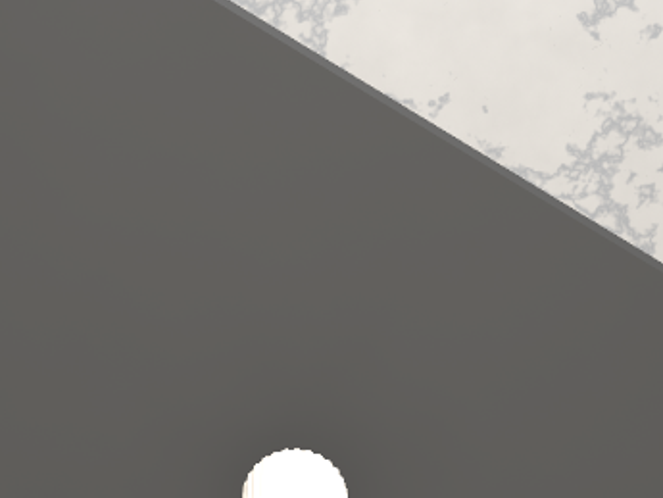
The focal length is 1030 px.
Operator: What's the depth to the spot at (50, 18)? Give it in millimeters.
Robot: Around 247 millimeters.
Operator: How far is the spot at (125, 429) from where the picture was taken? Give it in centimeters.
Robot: 27.0 centimeters.
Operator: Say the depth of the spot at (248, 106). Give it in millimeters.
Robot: It's about 254 millimeters away.
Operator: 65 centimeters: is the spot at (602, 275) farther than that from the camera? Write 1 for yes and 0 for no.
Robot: 0
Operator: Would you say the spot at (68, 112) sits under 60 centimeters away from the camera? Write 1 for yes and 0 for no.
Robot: 1
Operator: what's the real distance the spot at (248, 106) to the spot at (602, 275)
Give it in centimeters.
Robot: 9.9 centimeters or so.
